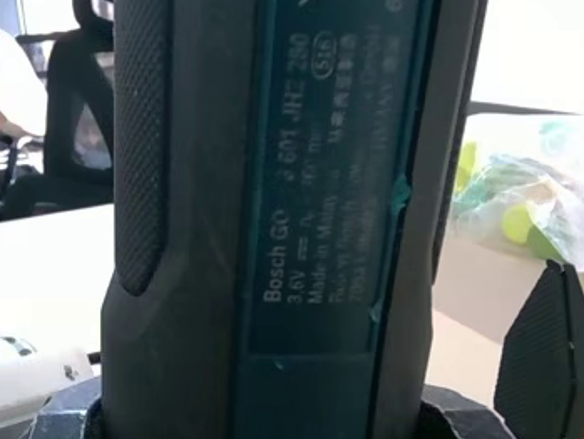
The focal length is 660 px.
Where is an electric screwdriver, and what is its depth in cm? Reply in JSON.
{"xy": [298, 56], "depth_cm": 5.5}
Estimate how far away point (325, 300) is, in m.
0.061
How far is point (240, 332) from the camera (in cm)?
6.2
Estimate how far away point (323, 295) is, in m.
0.061
